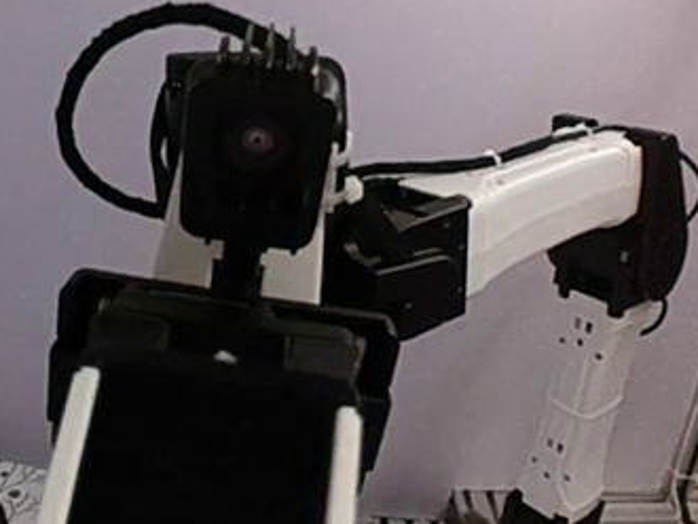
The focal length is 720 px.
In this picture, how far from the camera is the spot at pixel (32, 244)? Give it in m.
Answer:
Approximately 0.747 m.
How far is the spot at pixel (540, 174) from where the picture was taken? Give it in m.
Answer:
Approximately 0.387 m.
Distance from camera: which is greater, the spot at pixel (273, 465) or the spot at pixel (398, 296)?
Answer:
The spot at pixel (398, 296).
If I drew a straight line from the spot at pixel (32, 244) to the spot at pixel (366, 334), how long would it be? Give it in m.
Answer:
Approximately 0.635 m.
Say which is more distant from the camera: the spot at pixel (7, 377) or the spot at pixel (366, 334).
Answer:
The spot at pixel (7, 377).
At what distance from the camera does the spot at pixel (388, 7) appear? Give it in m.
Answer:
Approximately 0.688 m.
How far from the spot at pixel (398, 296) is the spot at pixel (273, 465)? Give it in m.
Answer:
Approximately 0.156 m.
